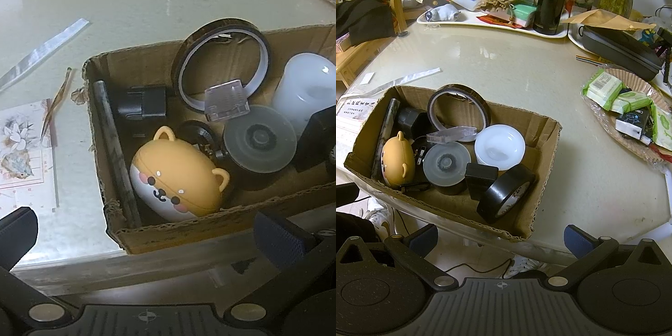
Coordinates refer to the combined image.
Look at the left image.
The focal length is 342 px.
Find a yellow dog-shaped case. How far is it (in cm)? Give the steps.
Pixel: (176, 181)
Edges: (153, 210), (202, 151)
Apparent span = √((202 - 153)² + (210 - 151)²) = 77 px
Physical span ≈ 5.2 cm
Depth = focal length × physical span / apparent span = 342 × 5.2 / 77 = 23.1 cm
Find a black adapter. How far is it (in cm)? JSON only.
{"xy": [143, 105], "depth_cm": 25.6}
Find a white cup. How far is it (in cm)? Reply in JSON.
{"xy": [309, 89], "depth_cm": 24.1}
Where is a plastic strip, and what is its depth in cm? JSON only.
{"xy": [30, 67], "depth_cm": 33.2}
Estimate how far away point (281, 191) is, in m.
0.27
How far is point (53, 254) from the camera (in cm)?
25.1
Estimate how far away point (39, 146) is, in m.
0.29
